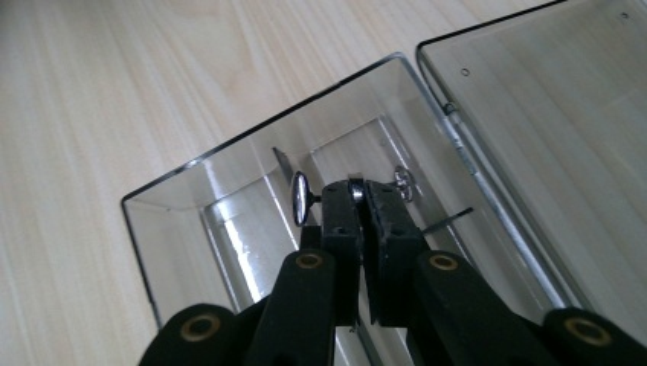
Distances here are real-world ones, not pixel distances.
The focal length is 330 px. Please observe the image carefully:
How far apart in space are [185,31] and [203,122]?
0.063 m

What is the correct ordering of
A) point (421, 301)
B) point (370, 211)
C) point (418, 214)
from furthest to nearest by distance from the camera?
point (418, 214) → point (370, 211) → point (421, 301)

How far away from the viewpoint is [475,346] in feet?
0.156

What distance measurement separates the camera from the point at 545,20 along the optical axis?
15.9 centimetres

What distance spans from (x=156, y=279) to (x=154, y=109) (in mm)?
108

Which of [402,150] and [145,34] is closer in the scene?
[402,150]

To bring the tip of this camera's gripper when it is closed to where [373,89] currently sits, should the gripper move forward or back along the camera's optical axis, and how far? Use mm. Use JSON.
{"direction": "forward", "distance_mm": 24}

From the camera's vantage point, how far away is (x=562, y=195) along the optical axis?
0.470 ft

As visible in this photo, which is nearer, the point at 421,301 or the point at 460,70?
the point at 421,301

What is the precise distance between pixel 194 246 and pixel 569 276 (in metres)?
0.169

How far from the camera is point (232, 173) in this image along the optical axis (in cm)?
15.2

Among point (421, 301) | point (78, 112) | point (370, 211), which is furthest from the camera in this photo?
point (78, 112)

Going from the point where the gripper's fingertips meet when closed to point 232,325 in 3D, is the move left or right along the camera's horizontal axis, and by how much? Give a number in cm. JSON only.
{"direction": "left", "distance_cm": 2.4}

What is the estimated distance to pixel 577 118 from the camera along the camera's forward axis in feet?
0.484

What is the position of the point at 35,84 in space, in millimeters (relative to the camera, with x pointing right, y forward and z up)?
(-183, 210, 63)

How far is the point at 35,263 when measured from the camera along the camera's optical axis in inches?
7.20

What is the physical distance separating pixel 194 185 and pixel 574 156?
168 mm

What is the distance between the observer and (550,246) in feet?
0.459

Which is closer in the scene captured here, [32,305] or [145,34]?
[32,305]

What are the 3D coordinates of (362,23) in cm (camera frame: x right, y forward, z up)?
(2.1, 17.7, 8.5)

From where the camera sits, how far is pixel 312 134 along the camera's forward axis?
155 mm

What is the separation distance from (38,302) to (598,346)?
9.29 inches

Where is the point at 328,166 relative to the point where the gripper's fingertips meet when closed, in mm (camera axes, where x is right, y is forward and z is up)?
(-6, 50, 14)

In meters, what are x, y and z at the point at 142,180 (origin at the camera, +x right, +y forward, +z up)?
(-0.099, 0.182, 0.001)

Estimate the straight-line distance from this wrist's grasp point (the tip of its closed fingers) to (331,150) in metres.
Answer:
0.057

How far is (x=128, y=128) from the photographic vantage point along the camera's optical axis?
0.626ft

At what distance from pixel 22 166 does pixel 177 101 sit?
0.346ft
